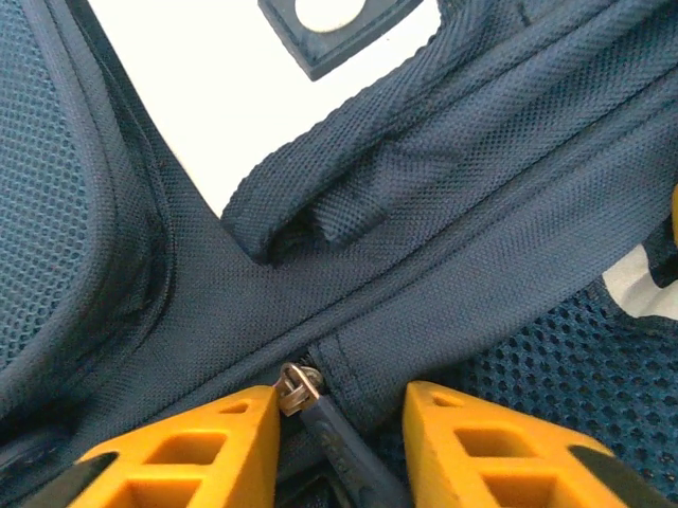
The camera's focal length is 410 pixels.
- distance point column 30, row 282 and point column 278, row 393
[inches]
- About 2.2 inches, straight-line.
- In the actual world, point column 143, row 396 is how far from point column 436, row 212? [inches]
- Looks like 3.1 inches.
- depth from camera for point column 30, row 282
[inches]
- I'd say 3.3 inches.
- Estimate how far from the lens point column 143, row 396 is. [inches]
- I'd say 3.7 inches.
